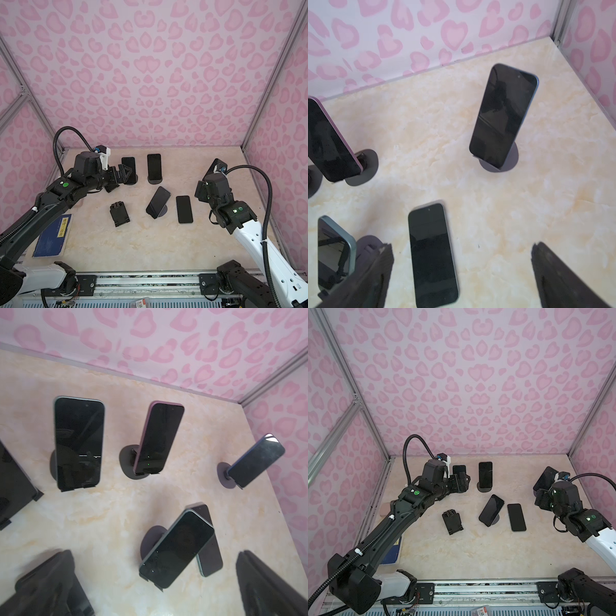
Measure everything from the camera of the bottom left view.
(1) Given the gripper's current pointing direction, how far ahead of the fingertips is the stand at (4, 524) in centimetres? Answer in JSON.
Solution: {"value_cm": 12.8}
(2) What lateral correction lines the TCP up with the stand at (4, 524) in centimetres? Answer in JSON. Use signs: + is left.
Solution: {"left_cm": 21.8}
